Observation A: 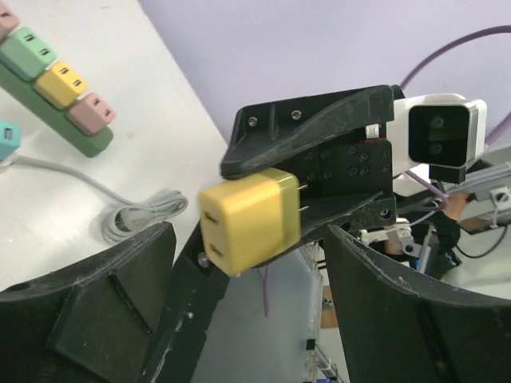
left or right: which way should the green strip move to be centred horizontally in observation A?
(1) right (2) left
1
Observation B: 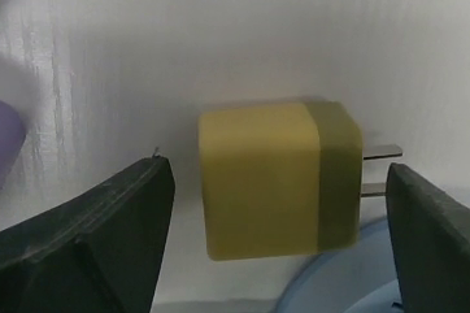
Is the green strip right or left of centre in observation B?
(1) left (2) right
2
